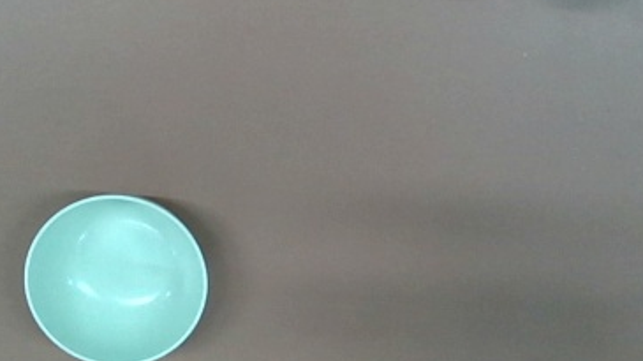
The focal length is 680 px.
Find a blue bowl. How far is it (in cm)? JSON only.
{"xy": [115, 273], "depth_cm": 54.5}
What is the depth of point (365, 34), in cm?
52.0
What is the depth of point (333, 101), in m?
0.528
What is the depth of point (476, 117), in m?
0.533
